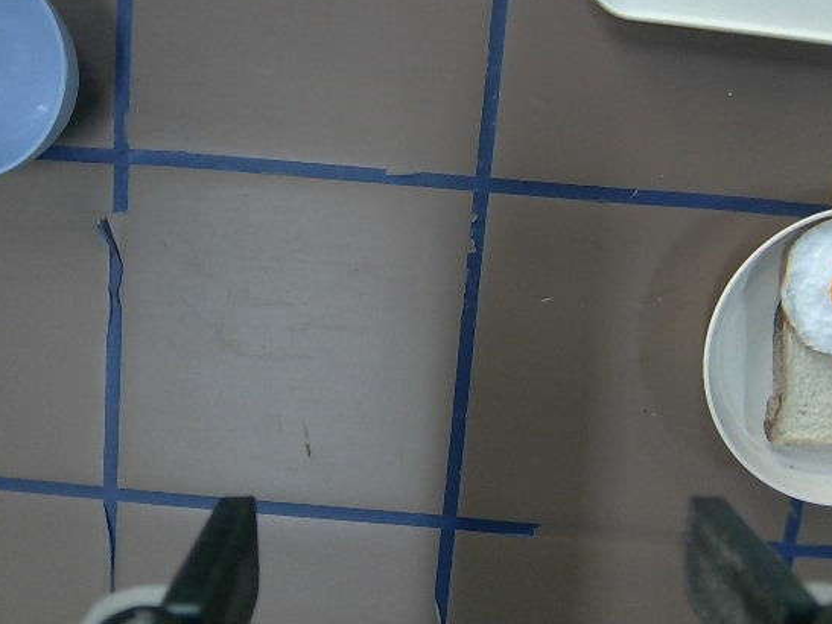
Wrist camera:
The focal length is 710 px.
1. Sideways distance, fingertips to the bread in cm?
right: 25.7 cm
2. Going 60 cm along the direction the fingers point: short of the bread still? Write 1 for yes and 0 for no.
0
